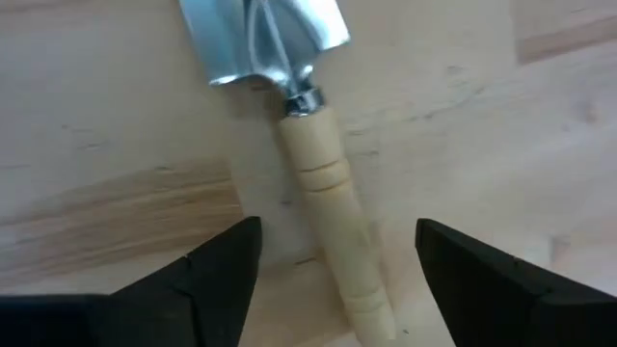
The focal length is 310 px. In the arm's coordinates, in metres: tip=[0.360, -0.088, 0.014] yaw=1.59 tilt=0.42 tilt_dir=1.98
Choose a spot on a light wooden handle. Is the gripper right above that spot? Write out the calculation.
Light wooden handle: at (332, 222)
Going straight down, the gripper lands at: (333, 226)
Error right in the picture: about 0.000 m
Error up in the picture: about 0.002 m
Picture right, in the arm's axes = (cos(yaw), sin(yaw)) = (cos(1.59), sin(1.59)) = (-0.019, 1.000)
Picture up, in the arm's axes = (-sin(yaw), cos(yaw)) = (-1.000, -0.019)
Move = error right * picture right + error up * picture up = 0.000 * (-0.019, 1.000) + 0.002 * (-1.000, -0.019) = (-0.002, 0.000) m
Target = tip + move = (0.360, -0.088) + (-0.002, 0.000) = (0.358, -0.088) m
Distance to move = sqrt((-0.002)^2 + 0.000^2) = 0.002 m
Lined up (within 0.02 m)? 0.002 < 0.02, so yes
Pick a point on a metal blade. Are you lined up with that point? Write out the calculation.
Metal blade: at (265, 39)
Going straight down, the gripper lands at: (333, 226)
Error right in the picture: about -0.021 m
Error up in the picture: about 0.064 m
Picture right, in the arm's axes = (cos(yaw), sin(yaw)) = (cos(1.59), sin(1.59)) = (-0.019, 1.000)
Picture up, in the arm's axes = (-sin(yaw), cos(yaw)) = (-1.000, -0.019)
Move = error right * picture right + error up * picture up = -0.021 * (-0.019, 1.000) + 0.064 * (-1.000, -0.019) = (-0.064, -0.022) m
Target = tip + move = (0.360, -0.088) + (-0.064, -0.022) = (0.296, -0.110) m
Distance to move = sqrt((-0.064)^2 + (-0.022)^2) = 0.068 m
Lined up (within 0.02 m)? 0.068 >= 0.02, so no
